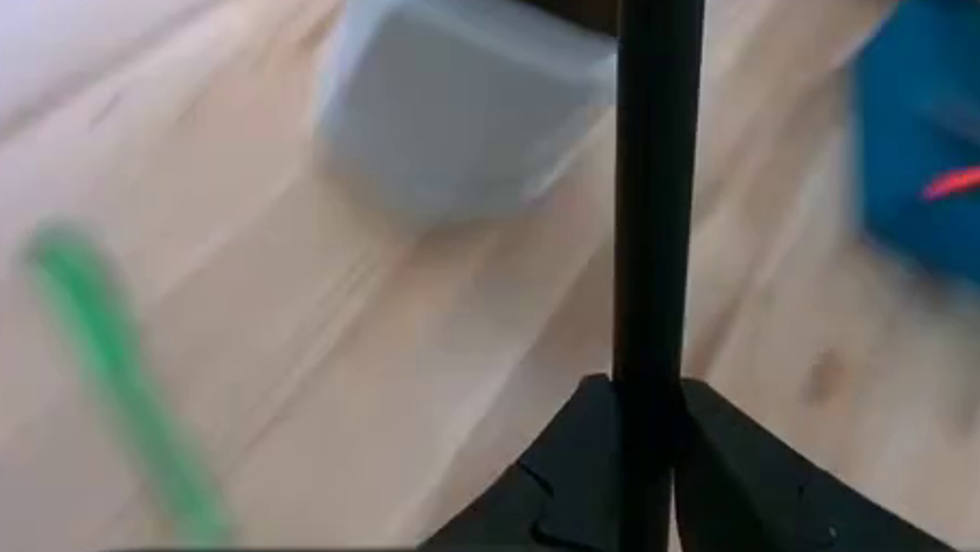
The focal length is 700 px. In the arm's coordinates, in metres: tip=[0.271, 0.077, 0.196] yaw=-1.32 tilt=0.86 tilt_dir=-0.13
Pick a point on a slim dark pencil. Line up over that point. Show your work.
Slim dark pencil: pixel (658, 156)
Going straight down, the gripper lands at: (414, 541)
Error right in the image: about -0.016 m, after correcting for the viewing angle (in raw pixels, the point is right of the landing spot)
Error up in the image: about 0.024 m
Image right, in the arm's axes = (cos(yaw), sin(yaw)) = (cos(-1.32), sin(-1.32)) = (0.248, -0.969)
Image up, in the arm's axes = (-sin(yaw), cos(yaw)) = (0.969, 0.248)
Move = error right * image right + error up * image up = -0.016 * (0.248, -0.969) + 0.024 * (0.969, 0.248) = (0.019, 0.021) m
New position = tip + move = (0.271, 0.077) + (0.019, 0.021) = (0.290, 0.098) m
Distance to move = sqrt(0.019^2 + 0.021^2) = 0.028 m
Lined up already (within 0.02 m)? 0.028 >= 0.02, so no
